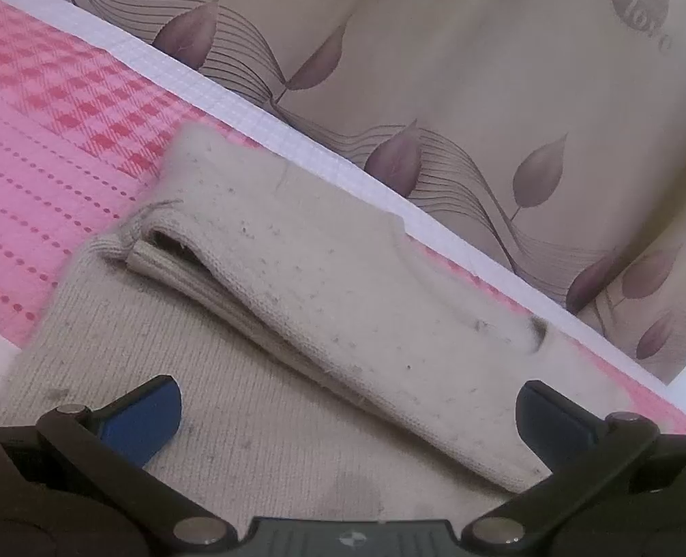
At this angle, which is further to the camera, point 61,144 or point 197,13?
point 197,13

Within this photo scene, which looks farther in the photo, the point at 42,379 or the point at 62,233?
the point at 62,233

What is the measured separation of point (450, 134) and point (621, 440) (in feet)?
1.417

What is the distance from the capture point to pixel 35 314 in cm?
14.4

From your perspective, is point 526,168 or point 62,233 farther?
point 526,168

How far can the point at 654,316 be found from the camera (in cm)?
55.1

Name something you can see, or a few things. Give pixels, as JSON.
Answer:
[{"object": "beige knitted garment", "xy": [290, 297]}]

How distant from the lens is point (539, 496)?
68mm

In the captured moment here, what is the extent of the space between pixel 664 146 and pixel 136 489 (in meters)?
0.574

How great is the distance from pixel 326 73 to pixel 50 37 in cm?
24.1

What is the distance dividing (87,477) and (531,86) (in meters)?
0.486

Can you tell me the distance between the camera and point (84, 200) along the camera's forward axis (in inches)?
8.11

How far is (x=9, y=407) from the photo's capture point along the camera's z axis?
114 mm

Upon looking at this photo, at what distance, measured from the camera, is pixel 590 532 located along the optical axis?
0.056m

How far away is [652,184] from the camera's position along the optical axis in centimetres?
48.5

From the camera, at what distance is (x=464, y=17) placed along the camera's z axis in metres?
0.406

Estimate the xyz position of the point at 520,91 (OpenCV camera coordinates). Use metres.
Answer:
(0.172, -0.179, 0.446)

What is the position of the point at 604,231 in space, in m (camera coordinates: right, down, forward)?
(0.296, -0.049, 0.520)
